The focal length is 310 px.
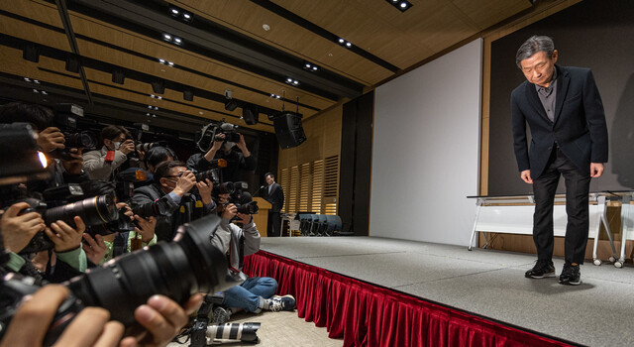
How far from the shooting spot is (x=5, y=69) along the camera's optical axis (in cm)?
566

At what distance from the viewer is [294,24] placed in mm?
4320

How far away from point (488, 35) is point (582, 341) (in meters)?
4.55

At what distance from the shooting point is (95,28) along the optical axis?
440 centimetres

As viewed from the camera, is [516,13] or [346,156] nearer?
[516,13]

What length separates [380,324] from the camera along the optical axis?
1642 mm

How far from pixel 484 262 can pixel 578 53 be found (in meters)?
2.79

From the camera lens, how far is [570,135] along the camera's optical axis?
1618mm

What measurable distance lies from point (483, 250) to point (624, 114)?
1991 millimetres

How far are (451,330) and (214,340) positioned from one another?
4.27 feet

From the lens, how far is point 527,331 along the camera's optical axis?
3.45 feet

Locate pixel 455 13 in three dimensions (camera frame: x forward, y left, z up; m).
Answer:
(4.05, -1.82, 2.11)

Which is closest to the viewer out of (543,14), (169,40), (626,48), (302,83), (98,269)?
(98,269)

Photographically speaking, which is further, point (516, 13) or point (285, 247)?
point (516, 13)

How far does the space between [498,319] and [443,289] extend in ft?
1.46

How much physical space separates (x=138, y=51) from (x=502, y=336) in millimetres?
5898

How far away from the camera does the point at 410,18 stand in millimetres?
4164

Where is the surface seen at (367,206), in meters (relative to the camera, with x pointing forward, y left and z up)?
(6.15, -1.00, -0.66)

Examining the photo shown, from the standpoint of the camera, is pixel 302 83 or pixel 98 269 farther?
pixel 302 83

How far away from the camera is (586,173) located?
159 centimetres

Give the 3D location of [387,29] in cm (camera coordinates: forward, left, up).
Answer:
(441, -102, 207)

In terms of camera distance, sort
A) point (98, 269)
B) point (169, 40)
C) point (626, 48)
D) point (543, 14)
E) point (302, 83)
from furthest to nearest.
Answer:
point (302, 83) > point (169, 40) > point (543, 14) > point (626, 48) > point (98, 269)

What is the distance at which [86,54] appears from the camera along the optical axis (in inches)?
203
